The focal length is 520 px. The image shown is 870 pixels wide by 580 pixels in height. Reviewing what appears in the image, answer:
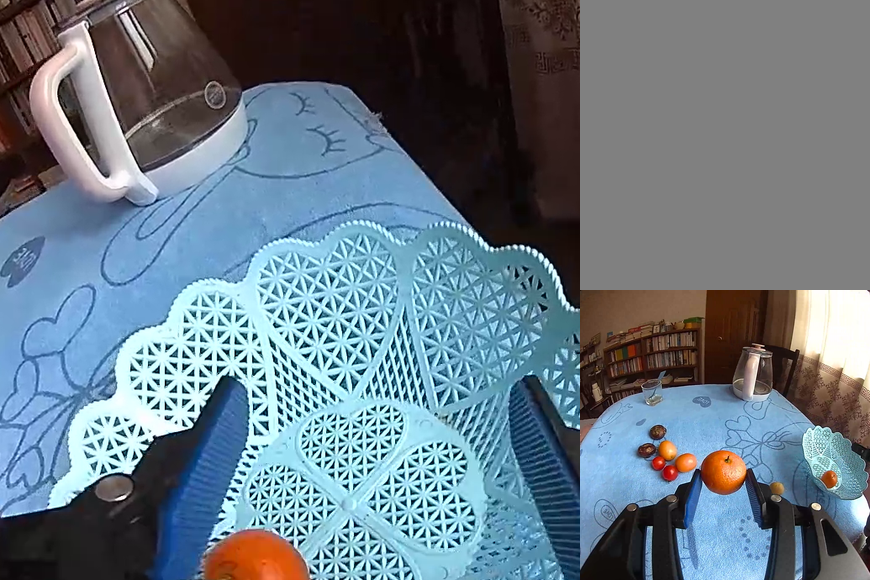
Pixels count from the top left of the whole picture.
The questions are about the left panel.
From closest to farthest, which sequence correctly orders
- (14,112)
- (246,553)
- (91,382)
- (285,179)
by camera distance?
(246,553) < (91,382) < (285,179) < (14,112)

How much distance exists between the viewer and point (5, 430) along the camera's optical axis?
0.304m

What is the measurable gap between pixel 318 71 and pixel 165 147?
1.662m

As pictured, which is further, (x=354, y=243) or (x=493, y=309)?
(x=354, y=243)

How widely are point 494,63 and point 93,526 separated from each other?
115.2 centimetres

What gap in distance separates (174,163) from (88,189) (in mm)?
79

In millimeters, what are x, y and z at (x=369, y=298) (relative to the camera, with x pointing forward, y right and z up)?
(227, 35, -4)

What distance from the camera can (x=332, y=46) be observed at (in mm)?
1836

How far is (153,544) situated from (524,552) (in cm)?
12.7

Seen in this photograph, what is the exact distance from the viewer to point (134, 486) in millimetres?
82

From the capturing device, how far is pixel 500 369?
0.612ft

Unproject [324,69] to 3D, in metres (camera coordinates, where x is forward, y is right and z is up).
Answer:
(1.894, 0.118, 0.861)

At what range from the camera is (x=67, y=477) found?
186mm

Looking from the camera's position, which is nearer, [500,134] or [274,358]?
[274,358]

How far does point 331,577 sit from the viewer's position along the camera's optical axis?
17.0 cm

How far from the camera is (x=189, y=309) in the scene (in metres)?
0.235

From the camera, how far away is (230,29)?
1.805 meters

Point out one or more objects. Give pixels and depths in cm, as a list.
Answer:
- basket (381, 311): 22.5 cm
